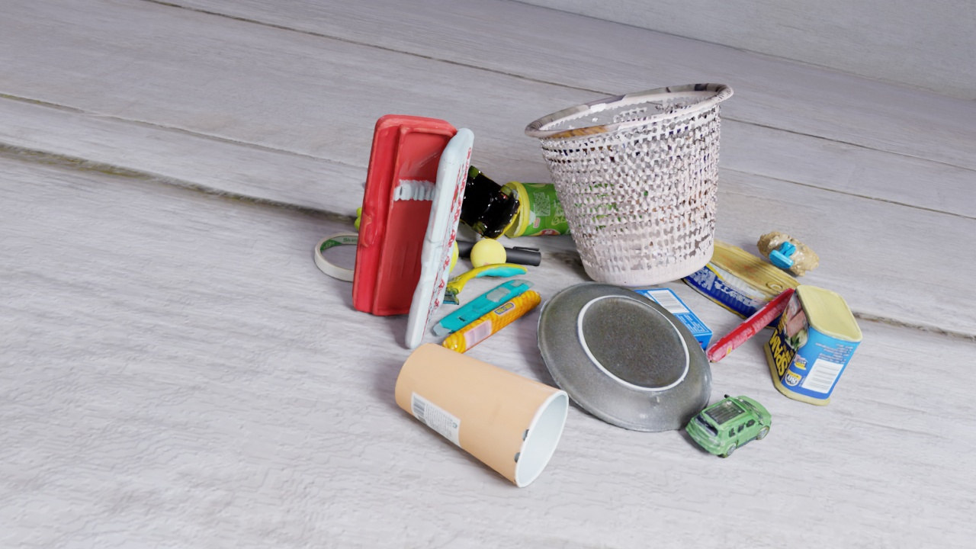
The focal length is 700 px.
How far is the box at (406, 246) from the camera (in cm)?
62.5
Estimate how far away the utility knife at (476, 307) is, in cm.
72.9
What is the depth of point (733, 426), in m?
0.606
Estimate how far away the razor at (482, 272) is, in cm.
74.7
